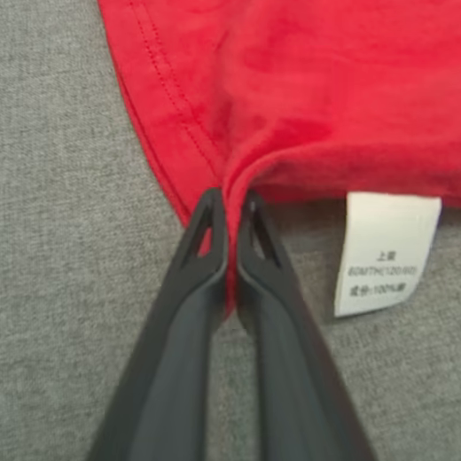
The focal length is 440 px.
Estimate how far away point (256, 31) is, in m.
0.154
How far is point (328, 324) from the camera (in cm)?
11.2
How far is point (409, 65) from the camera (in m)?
0.156
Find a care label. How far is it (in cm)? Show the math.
Pixel: (386, 252)
Endpoints: (380, 309), (395, 195)
Apparent size = √((395 − 380)² + (309 − 195)²) = 115 px
Real size ≈ 3.1 cm
Depth = focal length × real size ÷ apparent size = 440 × 3.1 ÷ 115 = 11.9 cm
